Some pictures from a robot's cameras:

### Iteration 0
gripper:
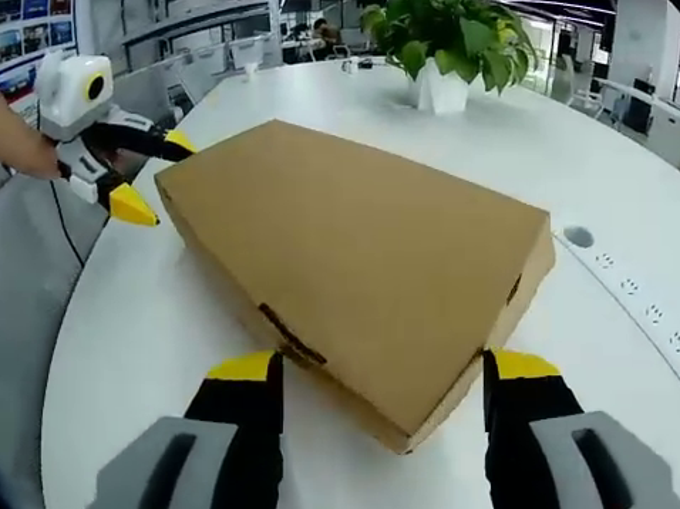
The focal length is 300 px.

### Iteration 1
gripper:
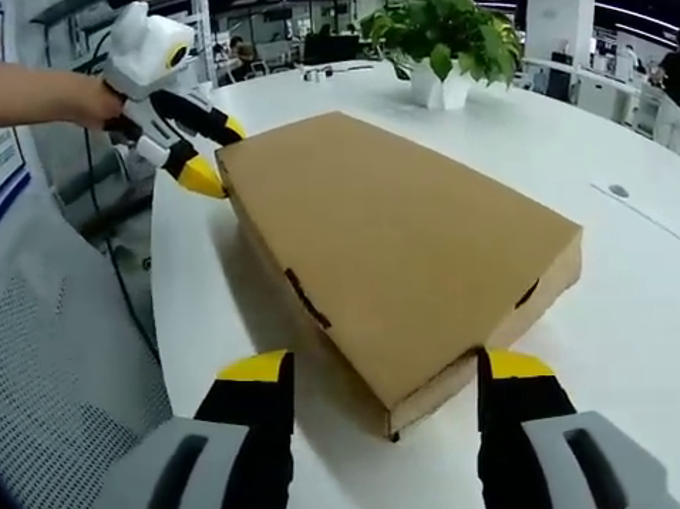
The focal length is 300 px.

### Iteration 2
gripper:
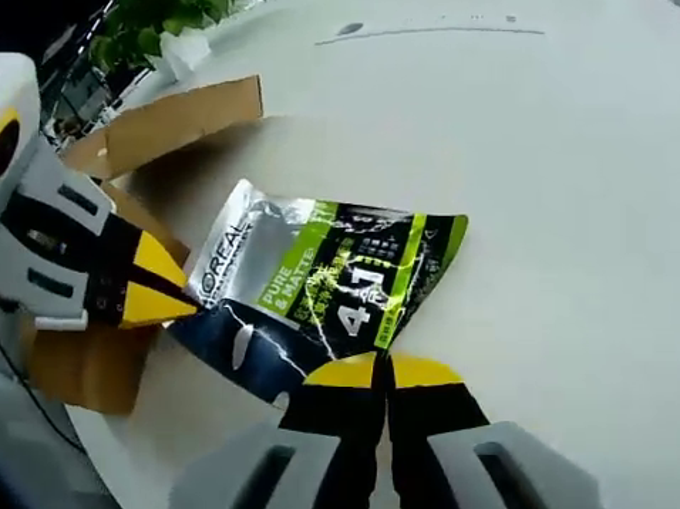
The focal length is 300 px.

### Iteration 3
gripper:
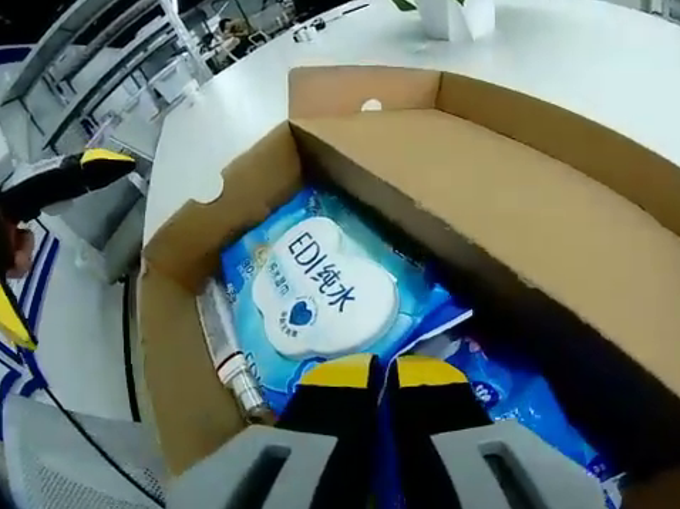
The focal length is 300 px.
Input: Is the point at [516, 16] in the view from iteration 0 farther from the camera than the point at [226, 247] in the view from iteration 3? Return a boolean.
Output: true
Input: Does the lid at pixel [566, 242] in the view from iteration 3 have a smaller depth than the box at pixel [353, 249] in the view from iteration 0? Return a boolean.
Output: true
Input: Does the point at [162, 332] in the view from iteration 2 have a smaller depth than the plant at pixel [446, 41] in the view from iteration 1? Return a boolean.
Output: true
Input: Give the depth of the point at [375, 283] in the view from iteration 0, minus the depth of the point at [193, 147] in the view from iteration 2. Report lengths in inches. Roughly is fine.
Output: -7 inches
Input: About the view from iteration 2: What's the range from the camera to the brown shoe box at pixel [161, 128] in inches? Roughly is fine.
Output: 6 inches
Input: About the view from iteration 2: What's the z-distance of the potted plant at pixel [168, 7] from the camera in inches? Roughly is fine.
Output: 15 inches
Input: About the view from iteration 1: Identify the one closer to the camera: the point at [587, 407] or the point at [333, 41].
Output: the point at [587, 407]
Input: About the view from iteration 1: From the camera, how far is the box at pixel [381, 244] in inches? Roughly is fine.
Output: 6 inches
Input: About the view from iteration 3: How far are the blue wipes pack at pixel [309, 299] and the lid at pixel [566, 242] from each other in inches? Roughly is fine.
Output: 5 inches
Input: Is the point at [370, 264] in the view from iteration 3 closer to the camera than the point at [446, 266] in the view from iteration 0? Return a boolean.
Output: false
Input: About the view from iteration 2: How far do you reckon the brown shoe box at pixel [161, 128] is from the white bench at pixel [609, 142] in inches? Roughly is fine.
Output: 12 inches
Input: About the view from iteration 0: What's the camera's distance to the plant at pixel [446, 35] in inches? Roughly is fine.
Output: 16 inches
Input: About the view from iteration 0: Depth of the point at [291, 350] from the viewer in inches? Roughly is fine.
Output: 5 inches
